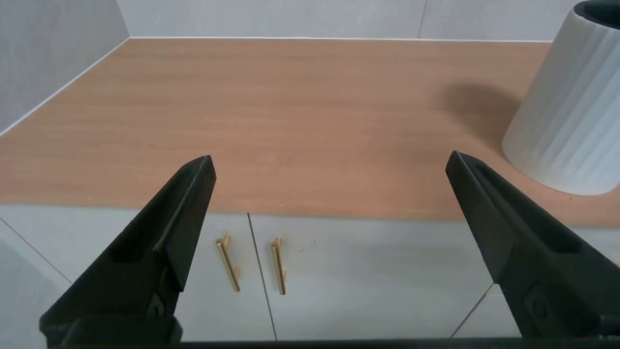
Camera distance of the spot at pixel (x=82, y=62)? Roughly 28.1 inches.
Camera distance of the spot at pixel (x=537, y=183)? Roughly 17.4 inches.
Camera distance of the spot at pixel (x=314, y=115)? Roughly 22.5 inches.
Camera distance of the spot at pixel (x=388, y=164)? Roughly 18.6 inches.
